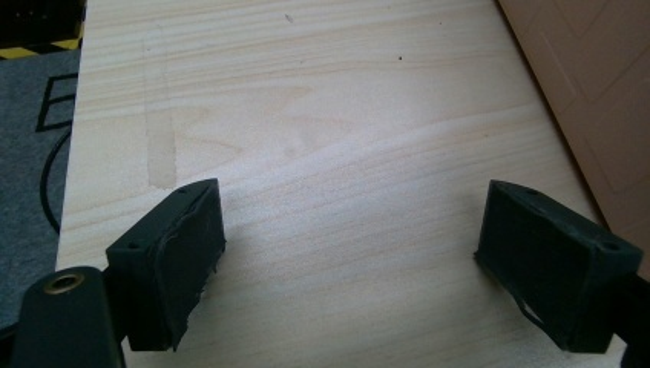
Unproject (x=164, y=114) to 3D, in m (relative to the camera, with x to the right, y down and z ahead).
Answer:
(-0.060, -0.026, 0.124)

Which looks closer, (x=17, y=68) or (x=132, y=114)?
(x=132, y=114)

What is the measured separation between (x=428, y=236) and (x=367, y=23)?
0.100 meters

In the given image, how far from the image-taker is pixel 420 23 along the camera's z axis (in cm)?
14.8

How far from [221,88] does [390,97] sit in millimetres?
66

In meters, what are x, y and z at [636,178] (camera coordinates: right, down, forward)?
(0.085, -0.002, 0.090)

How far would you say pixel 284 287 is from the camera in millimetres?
94

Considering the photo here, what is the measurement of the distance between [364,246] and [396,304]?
1.9 cm

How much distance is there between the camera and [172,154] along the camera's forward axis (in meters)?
0.115

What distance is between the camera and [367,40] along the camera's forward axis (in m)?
0.143

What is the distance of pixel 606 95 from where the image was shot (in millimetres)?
98

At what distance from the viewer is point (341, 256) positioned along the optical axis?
98mm

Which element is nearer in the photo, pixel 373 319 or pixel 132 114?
pixel 373 319

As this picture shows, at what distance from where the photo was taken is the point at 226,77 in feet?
0.434

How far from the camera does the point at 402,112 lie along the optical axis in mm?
124

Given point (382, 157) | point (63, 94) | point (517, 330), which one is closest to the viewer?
point (517, 330)
